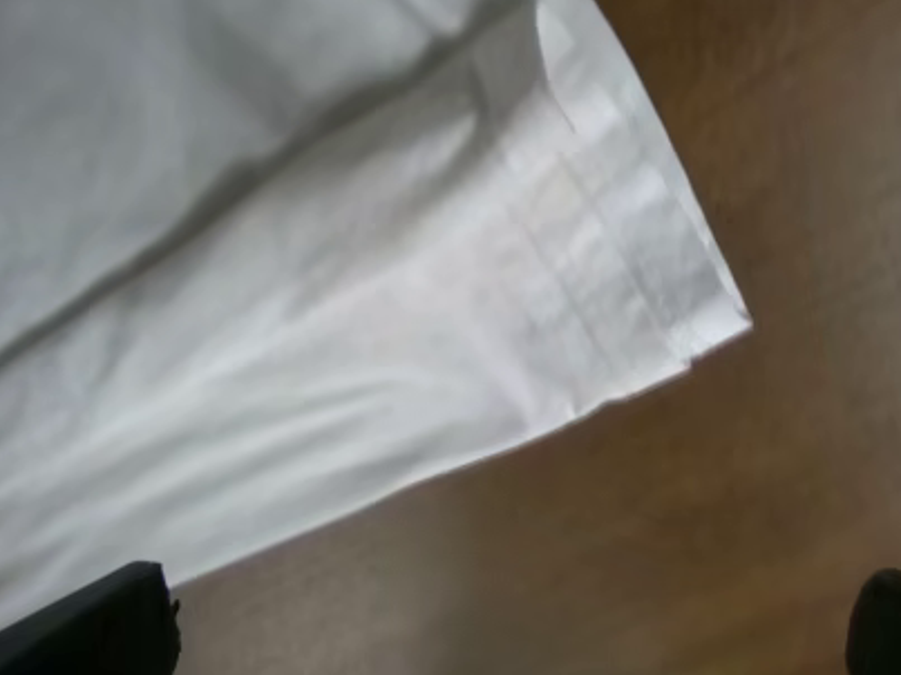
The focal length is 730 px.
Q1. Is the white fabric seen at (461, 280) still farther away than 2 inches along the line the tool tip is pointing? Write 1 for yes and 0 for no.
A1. 1

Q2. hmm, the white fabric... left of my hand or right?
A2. left

